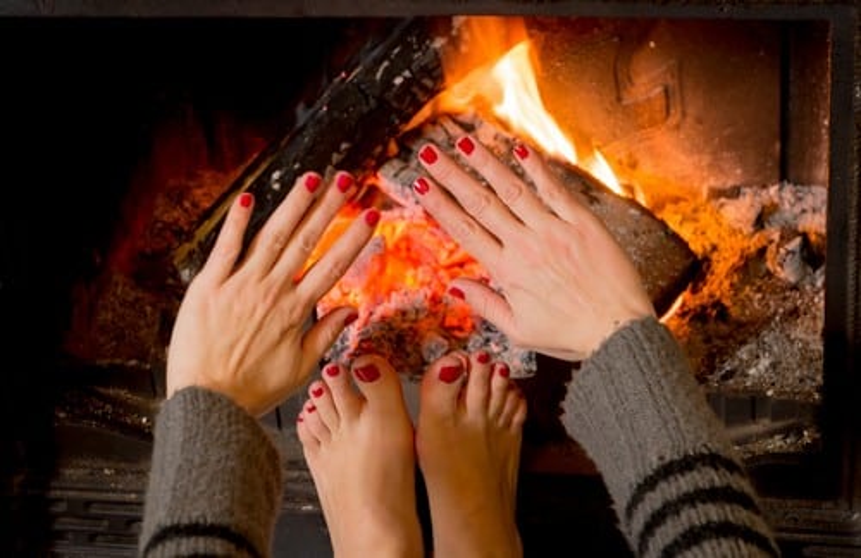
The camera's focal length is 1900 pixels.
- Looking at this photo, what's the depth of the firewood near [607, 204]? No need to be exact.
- 174 centimetres.
